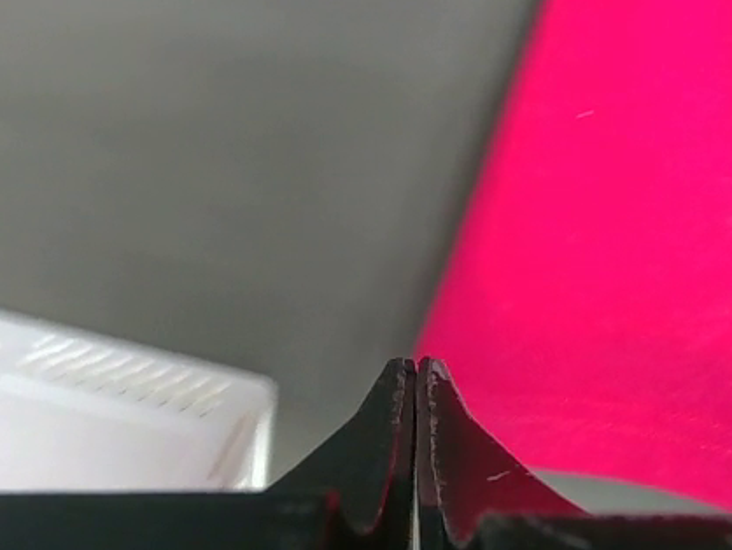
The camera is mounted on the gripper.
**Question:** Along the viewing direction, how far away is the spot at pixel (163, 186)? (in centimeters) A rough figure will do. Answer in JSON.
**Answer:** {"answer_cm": 19}

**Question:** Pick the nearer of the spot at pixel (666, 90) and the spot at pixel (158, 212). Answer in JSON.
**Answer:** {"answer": "spot at pixel (666, 90)"}

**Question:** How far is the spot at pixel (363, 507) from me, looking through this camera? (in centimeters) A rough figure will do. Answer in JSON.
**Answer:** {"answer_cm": 7}

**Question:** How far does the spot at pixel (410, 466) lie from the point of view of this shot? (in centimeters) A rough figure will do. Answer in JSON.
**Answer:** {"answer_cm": 9}

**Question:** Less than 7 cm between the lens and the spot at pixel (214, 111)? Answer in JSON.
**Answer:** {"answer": false}

